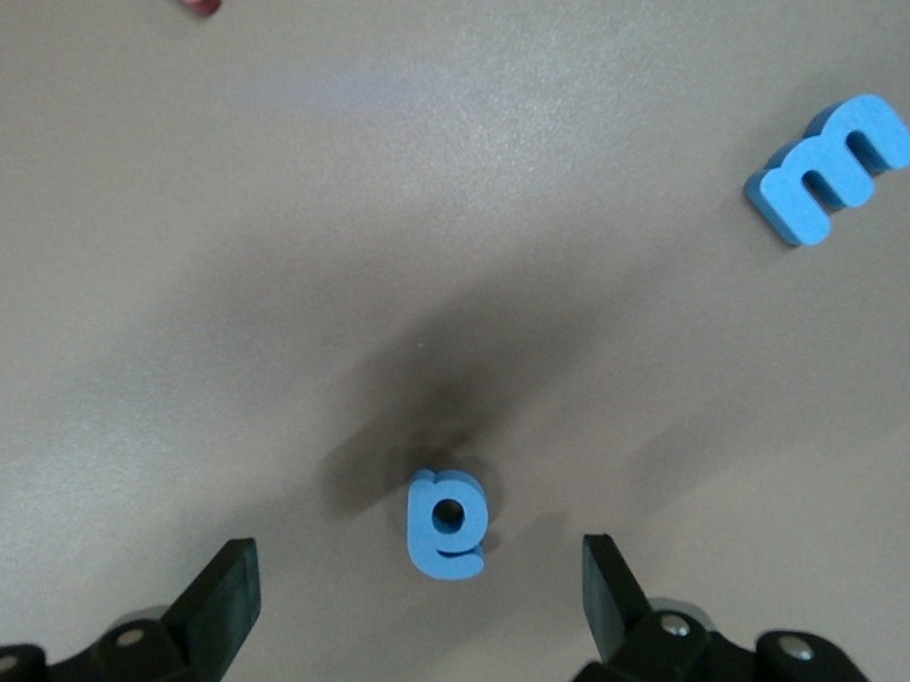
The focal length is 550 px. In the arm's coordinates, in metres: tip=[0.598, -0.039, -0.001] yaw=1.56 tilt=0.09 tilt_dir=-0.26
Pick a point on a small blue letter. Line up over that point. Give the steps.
Small blue letter: at (448, 526)
Where the gripper would land: (422, 543)
Offset right in the picture ~ 0.008 m
Offset up in the picture ~ 0.009 m
Picture right, in the arm's axes = (cos(yaw), sin(yaw)) = (cos(1.56), sin(1.56)) = (0.011, 1.000)
Picture up, in the arm's axes = (-sin(yaw), cos(yaw)) = (-1.000, 0.011)
Move = offset right * picture right + offset up * picture up = 0.008 * (0.011, 1.000) + 0.009 * (-1.000, 0.011) = (-0.009, 0.008) m
New position = tip + move = (0.598, -0.039) + (-0.009, 0.008) = (0.589, -0.031) m
Length of the move = sqrt((-0.009)**2 + 0.008**2) = 0.012 m
Lined up to begin with (within 0.02 m)? 0.012 < 0.02, so yes
